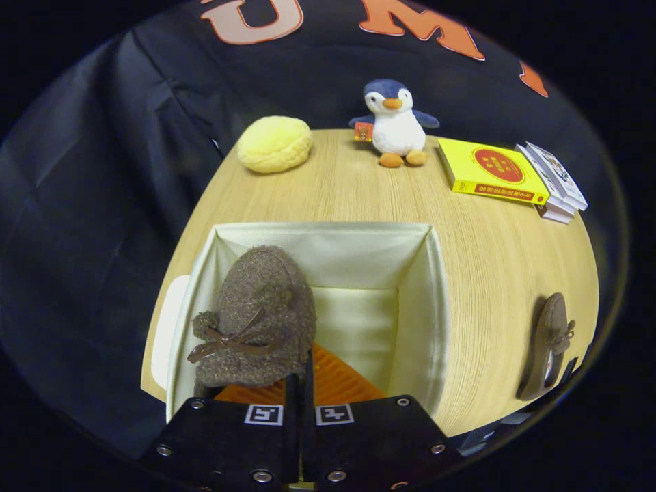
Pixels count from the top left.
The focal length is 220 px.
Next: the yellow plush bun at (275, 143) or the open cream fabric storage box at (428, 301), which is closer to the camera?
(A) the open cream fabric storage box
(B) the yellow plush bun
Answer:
(A)
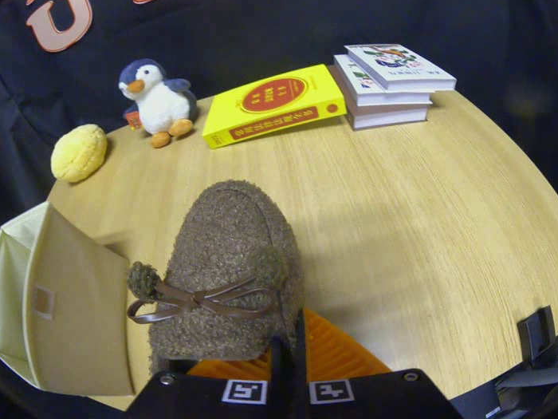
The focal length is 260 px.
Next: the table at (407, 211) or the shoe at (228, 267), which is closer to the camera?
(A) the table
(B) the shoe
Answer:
(B)
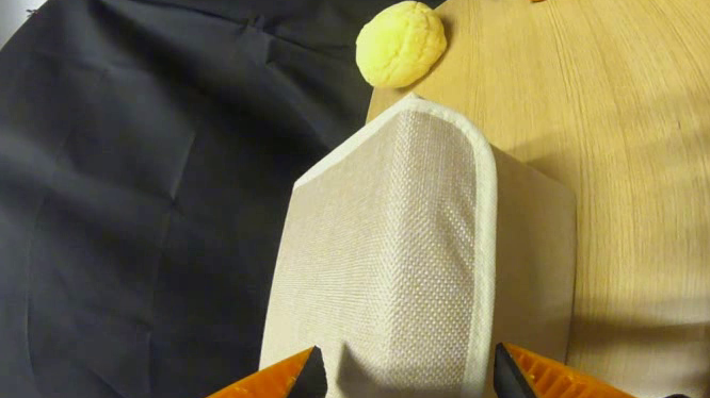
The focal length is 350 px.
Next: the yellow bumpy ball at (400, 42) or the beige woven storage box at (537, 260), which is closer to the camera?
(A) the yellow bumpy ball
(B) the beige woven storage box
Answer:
(B)
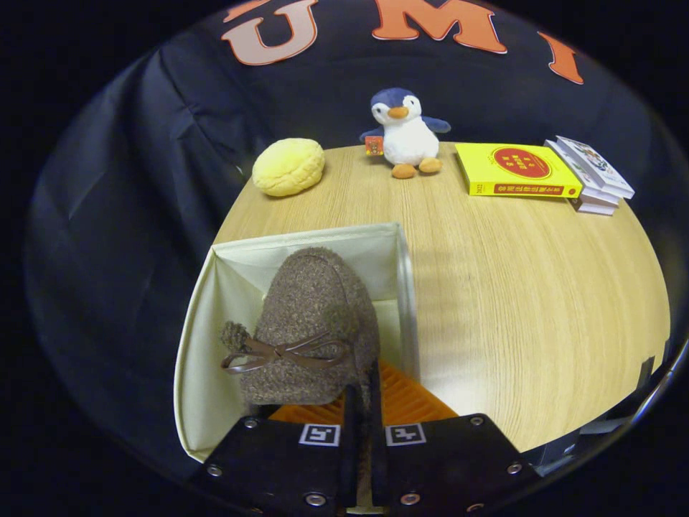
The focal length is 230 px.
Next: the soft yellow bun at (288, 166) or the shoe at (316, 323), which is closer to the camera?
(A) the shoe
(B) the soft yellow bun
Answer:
(A)
